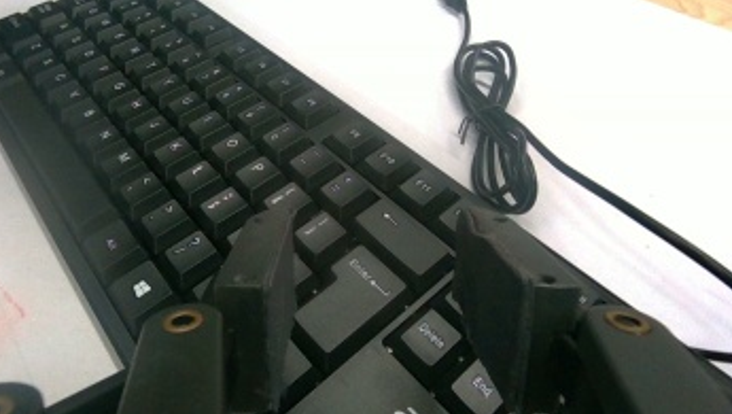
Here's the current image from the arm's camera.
Input: Tell me how much more distant the surface at <438, 47> is than the surface at <393, 181>. In cm, please. No need to be exact. Say it as you would aloud.
Output: Ten centimetres
Input: Can you see whether the surface at <228, 92> or the surface at <60, 393> is farther from the camera?
Output: The surface at <228, 92>
Input: how far away is the surface at <102, 43> from the camera in this shot
In cm, please. No need to be exact. Say it as you would aloud.
Output: Twenty-four centimetres
Input: How distant is the surface at <438, 47> from the surface at <141, 149> in cm? No need to be exact. Say it as you would aloud.
Output: Eighteen centimetres
Input: The surface at <393, 181> and the surface at <228, 92>: distance in cm? No need to be exact. Say it as you would aloud.
Output: Nine centimetres
Input: Depth estimate for the surface at <141, 149>, please. In cm, please. No need to be exact. Say it as you would aloud.
Output: Nineteen centimetres
Input: What's the distance to the surface at <584, 139> from the camera position in cm? No need to be exact. Say it as you would aloud.
Output: Twenty-three centimetres
